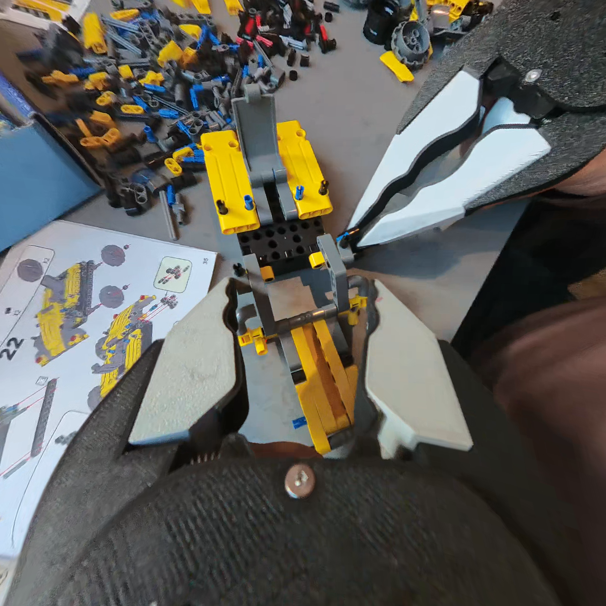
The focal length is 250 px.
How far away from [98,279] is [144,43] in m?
0.209

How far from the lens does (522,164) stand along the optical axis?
12.4cm

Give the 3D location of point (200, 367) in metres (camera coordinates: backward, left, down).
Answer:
(-0.079, 0.032, 0.020)

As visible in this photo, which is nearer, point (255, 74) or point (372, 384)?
point (372, 384)

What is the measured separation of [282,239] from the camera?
16.4 centimetres

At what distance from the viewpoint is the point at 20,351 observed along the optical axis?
5.75 inches

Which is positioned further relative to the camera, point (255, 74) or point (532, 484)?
point (255, 74)

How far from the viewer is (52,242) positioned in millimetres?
168

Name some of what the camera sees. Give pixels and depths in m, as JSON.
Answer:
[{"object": "blue cardboard box", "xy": [32, 177], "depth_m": 0.144}, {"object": "grey wheel", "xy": [411, 38], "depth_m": 0.241}, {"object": "open instruction booklet", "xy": [98, 295], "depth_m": 0.163}]

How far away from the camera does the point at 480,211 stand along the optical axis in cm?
22.1

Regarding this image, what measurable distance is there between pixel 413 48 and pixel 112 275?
0.333 meters

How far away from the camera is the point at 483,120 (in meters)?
0.157

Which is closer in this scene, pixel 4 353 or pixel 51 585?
pixel 51 585

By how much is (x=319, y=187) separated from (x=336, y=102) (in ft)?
0.417

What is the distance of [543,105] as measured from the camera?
120 millimetres

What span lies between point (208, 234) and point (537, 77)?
19.8 centimetres

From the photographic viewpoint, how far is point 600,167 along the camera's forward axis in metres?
0.145

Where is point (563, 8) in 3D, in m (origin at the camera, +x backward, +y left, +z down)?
(-0.114, -0.117, -0.132)
